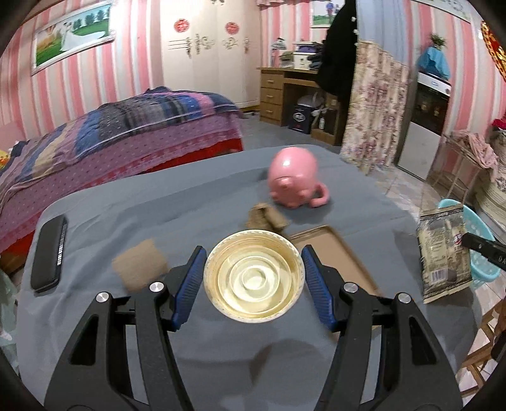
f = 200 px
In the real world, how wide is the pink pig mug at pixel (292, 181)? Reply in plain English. The pink pig mug at pixel (292, 181) is approximately 7.6 centimetres in width.
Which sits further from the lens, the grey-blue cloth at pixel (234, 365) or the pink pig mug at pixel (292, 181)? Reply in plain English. Checking the pink pig mug at pixel (292, 181) against the grey-blue cloth at pixel (234, 365), the farther from the camera turns out to be the pink pig mug.
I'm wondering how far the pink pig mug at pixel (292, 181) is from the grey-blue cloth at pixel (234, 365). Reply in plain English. The real-world distance between the grey-blue cloth at pixel (234, 365) and the pink pig mug at pixel (292, 181) is approximately 22.7 centimetres.
